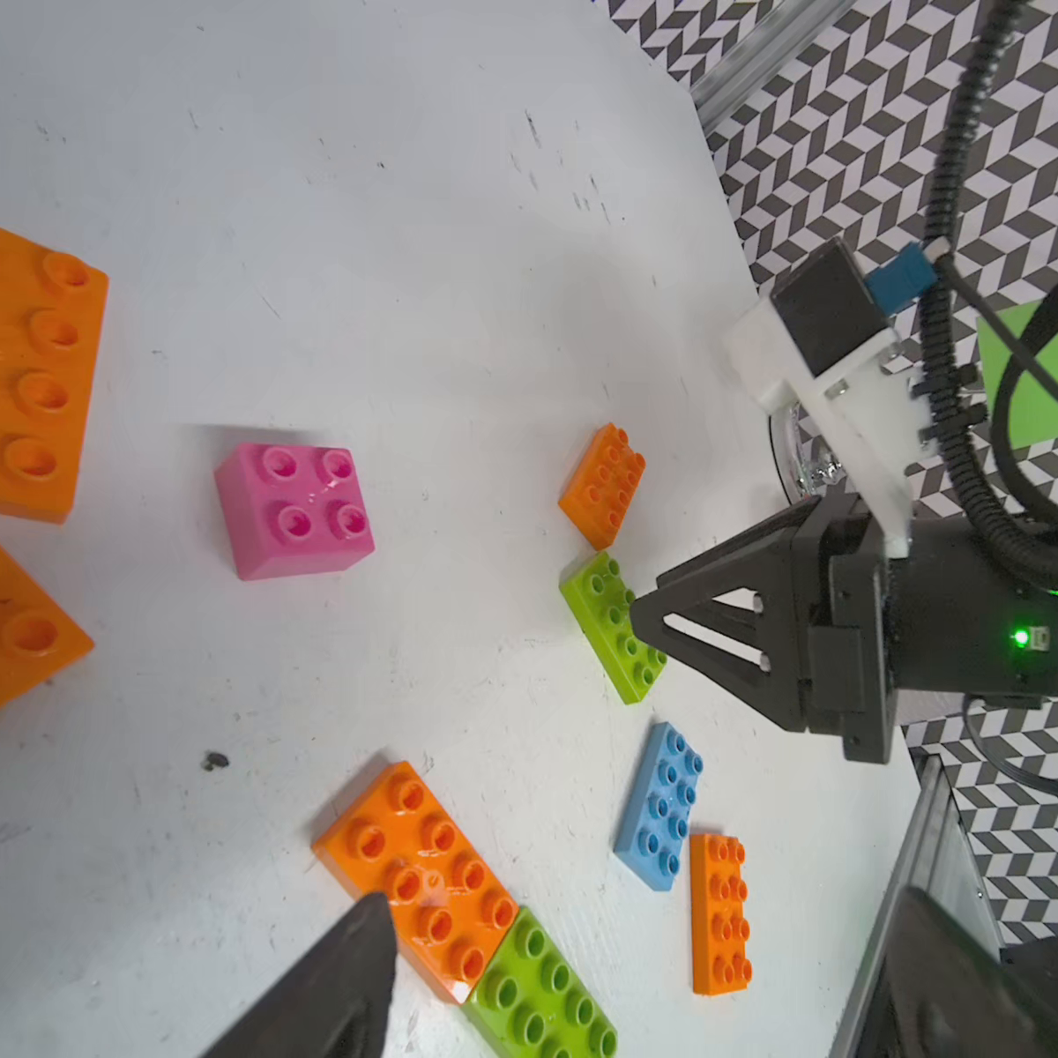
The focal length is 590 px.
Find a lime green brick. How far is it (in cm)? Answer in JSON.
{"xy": [595, 592], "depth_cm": 27.2}
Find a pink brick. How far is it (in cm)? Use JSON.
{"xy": [290, 494], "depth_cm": 16.6}
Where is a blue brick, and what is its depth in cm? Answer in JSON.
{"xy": [666, 780], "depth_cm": 27.3}
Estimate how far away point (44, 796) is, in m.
0.127
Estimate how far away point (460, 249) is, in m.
0.276
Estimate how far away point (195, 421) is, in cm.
16.9
